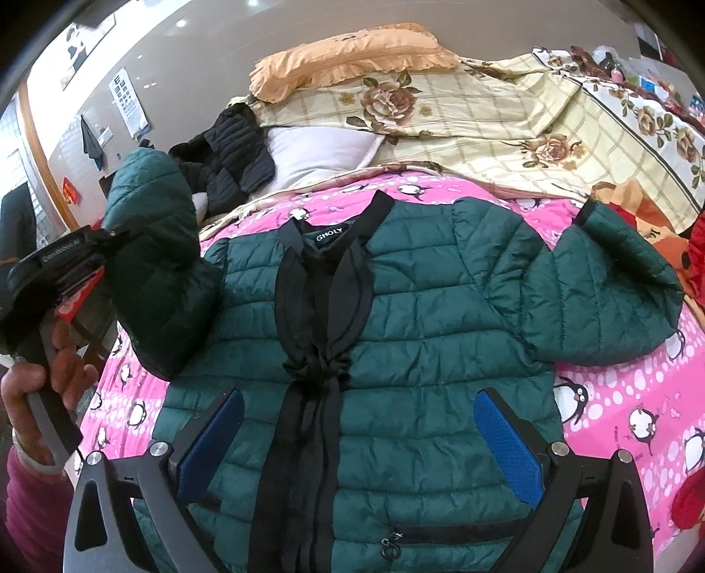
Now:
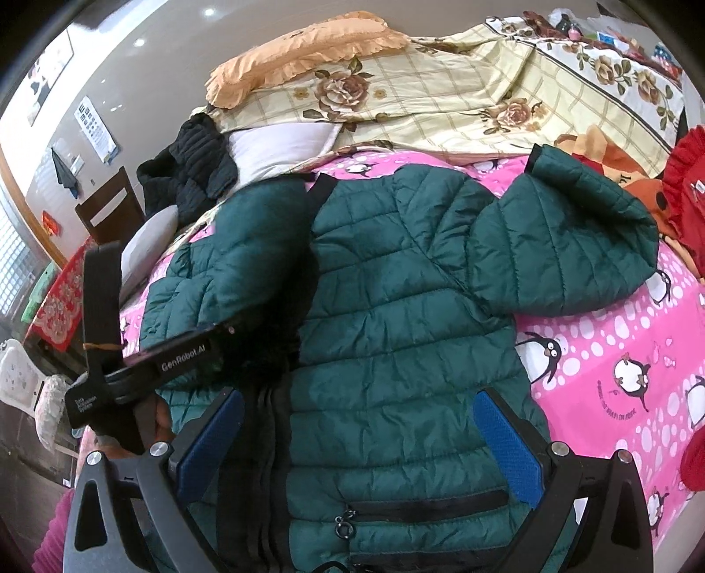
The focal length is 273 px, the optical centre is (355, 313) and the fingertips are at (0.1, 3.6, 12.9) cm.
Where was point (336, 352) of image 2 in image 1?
[389, 378]
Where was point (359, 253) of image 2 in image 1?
[416, 281]
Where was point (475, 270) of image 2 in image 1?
[528, 317]
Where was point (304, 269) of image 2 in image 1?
[359, 288]
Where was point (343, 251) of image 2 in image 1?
[400, 277]
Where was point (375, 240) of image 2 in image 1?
[434, 271]
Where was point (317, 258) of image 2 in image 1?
[372, 279]
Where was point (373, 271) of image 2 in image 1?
[430, 302]
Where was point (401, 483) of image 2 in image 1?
[449, 510]
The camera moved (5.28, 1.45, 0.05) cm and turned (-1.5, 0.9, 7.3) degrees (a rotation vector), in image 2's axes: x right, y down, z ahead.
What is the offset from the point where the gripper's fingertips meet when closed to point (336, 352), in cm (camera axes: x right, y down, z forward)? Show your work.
Same point in image 1: (389, 378)
Lens distortion: small
Corrected for the turn = (389, 378) rotated by (1.5, -0.9, -7.3) degrees = (392, 366)
Disparity in x = 392 - 336 = 56 px
Pixels from centre = 392 - 355 = 37 px
Depth = (focal length · move right - pixels from centre · move ahead) / disparity = (273 · 5.28 - 37 · 0.05) / 56 = (1441.44 - 1.85) / 56 = 1439.59 / 56 = 25.7 cm
Right of the camera = (x - centre x) · depth / focal length = (336 - 355) · 25.7 / 273 = -1.8 cm
Down from the camera = (y - centre y) · depth / focal length = (352 - 313) · 25.7 / 273 = 3.7 cm
Offset = (right, down, depth) - fingertips = (-1.8, 3.7, 25.7) - (0.1, 3.6, 12.9) = (-1.9, 0.1, 12.8) cm
Between the fingers? no
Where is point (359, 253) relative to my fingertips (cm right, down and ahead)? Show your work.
Same point in image 1: (416, 281)
Lens distortion: small
Corrected for the turn = (416, 281) rotated by (1.5, -0.9, -7.3) degrees = (407, 267)
Disparity in x = 407 - 359 = 48 px
Pixels from centre = 407 - 355 = 52 px
Depth = (focal length · move right - pixels from centre · move ahead) / disparity = (273 · 5.28 - 52 · 0.05) / 48 = (1441.44 - 2.6) / 48 = 1438.84 / 48 = 30.0 cm
Right of the camera = (x - centre x) · depth / focal length = (359 - 355) · 30.0 / 273 = 0.4 cm
Down from the camera = (y - centre y) · depth / focal length = (253 - 313) · 30.0 / 273 = -6.6 cm
Offset = (right, down, depth) - fingertips = (0.4, -6.6, 30.0) - (0.1, 3.6, 12.9) = (0.3, -10.2, 17.1) cm
Between the fingers? no
